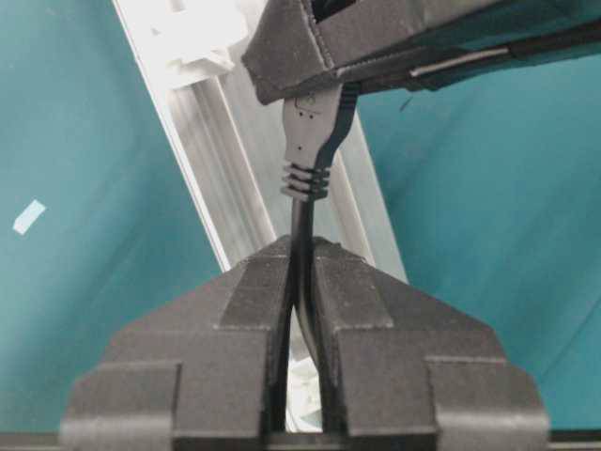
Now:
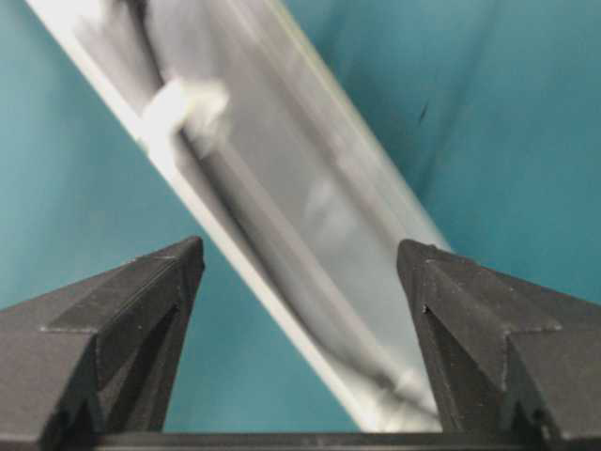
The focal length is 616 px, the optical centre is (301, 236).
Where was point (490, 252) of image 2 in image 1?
[427, 250]
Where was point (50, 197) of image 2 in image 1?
[15, 82]
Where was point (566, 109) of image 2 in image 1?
[529, 138]
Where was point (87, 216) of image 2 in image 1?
[51, 112]
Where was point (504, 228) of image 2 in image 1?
[445, 232]
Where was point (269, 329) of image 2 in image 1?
[205, 272]
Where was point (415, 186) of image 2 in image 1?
[378, 171]
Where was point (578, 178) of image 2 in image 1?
[520, 204]
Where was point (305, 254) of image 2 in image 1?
[267, 209]
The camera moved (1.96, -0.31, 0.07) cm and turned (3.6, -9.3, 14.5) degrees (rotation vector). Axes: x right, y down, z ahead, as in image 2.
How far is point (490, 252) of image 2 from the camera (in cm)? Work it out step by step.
Same point in image 1: (427, 250)
Lens distortion: small
With the camera's turn undone = (427, 250) rotated by (-3.6, 9.3, -14.5) degrees = (539, 243)
Shift in x = 539 - 490 = 49 px
Pixels from centre = 539 - 301 = 238 px
Depth = (focal length * move right - pixels from centre * move ahead) / shift = (616 * 1.96 - 238 * 0.07) / 49 = (1207.36 - 16.66) / 49 = 1190.7 / 49 = 24.3 cm
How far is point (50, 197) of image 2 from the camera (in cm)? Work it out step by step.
Same point in image 1: (15, 82)
Lens distortion: small
With the camera's turn undone = (15, 82) rotated by (-3.6, 9.3, -14.5) degrees = (108, 189)
Shift in x = 108 - 50 = 58 px
Pixels from centre = 108 - 301 = -193 px
Depth = (focal length * move right - pixels from centre * move ahead) / shift = (616 * 1.96 - (-193) * 0.07) / 58 = (1207.36 - (-13.51)) / 58 = 1220.87 / 58 = 21.0 cm
